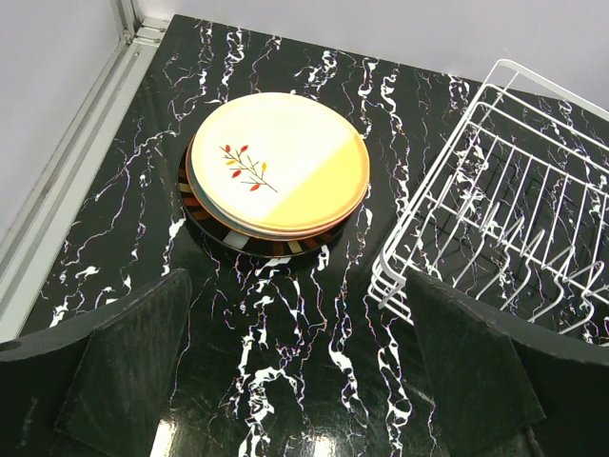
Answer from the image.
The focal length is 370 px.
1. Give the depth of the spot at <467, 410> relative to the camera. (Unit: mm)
I'd say 96 mm.
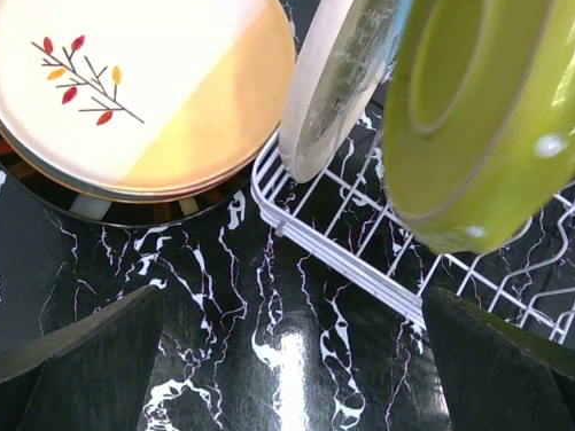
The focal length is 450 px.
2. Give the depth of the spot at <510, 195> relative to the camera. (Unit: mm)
I'd say 136 mm.
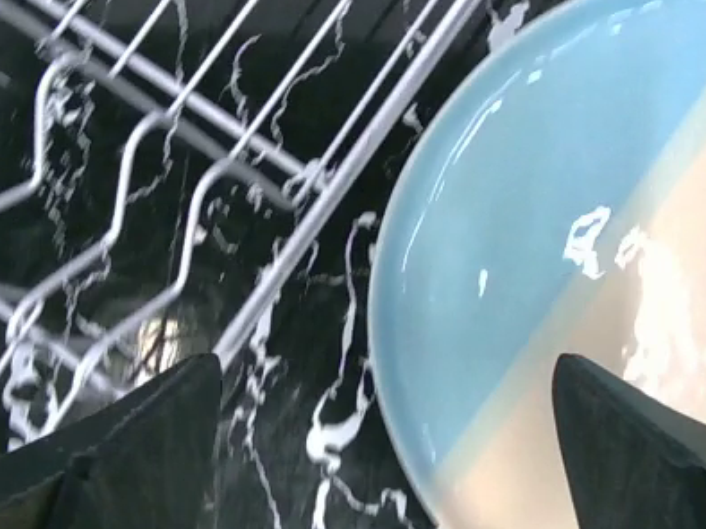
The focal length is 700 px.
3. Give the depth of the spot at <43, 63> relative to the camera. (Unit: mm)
I'd say 313 mm.
